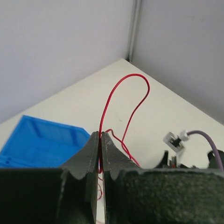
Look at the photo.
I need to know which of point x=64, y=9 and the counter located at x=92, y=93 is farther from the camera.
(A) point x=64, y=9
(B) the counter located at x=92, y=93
B
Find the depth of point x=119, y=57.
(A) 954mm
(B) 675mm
A
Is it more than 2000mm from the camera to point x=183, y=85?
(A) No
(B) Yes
A
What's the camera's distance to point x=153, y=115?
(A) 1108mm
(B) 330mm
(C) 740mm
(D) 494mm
C
